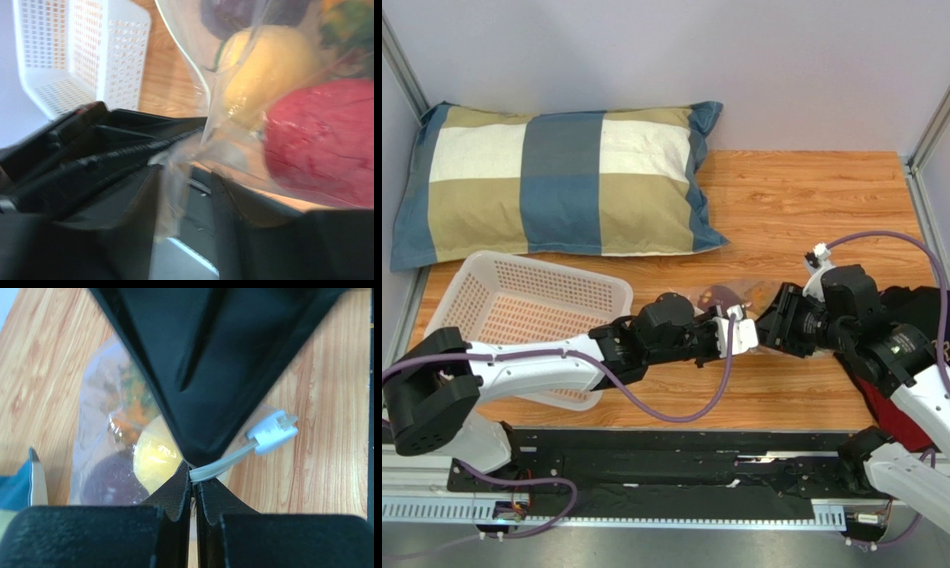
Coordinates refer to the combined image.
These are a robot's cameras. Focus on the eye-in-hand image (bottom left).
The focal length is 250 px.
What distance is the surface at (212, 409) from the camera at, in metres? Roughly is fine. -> about 0.08 metres
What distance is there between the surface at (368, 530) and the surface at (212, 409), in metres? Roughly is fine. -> about 0.05 metres
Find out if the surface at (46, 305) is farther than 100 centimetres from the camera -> no
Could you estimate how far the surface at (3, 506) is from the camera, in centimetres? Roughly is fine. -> about 30 centimetres
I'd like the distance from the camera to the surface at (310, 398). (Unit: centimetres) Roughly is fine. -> about 28 centimetres
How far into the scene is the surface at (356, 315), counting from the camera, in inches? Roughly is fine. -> about 11 inches
